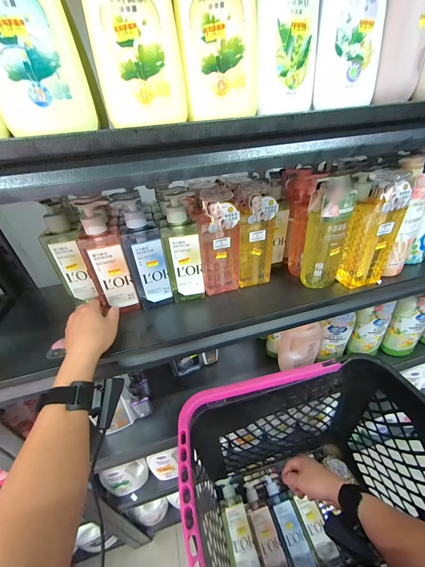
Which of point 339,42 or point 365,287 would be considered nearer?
point 339,42

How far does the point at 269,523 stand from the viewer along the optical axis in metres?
0.647

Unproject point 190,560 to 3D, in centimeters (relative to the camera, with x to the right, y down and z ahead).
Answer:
(-3.4, 43.6, 35.6)

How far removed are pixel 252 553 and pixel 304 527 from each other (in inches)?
6.71

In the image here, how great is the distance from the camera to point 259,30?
0.248 m

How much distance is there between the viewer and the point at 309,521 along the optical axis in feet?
2.117

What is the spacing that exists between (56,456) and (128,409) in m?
0.345

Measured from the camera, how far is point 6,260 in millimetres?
511

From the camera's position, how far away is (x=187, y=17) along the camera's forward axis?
0.229 m

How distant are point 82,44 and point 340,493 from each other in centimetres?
73.3

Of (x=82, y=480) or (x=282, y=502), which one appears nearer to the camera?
(x=82, y=480)

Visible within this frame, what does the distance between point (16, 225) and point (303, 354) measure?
763mm

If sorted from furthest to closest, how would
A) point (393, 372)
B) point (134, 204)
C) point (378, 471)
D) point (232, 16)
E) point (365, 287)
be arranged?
point (378, 471)
point (393, 372)
point (365, 287)
point (134, 204)
point (232, 16)

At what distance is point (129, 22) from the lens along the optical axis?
216 millimetres

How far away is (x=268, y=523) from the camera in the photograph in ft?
2.123

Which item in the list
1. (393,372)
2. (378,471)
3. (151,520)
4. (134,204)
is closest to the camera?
(134,204)

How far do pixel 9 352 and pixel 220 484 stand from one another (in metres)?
0.702

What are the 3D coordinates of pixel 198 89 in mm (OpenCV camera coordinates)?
(-16, -221, 258)

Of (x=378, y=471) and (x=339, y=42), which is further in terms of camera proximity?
(x=378, y=471)

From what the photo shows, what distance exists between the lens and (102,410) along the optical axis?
1.086ft

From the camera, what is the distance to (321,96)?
0.308 metres

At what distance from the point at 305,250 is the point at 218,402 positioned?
0.422m

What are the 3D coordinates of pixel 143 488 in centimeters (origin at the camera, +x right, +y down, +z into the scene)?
(-23.4, 69.8, 77.2)
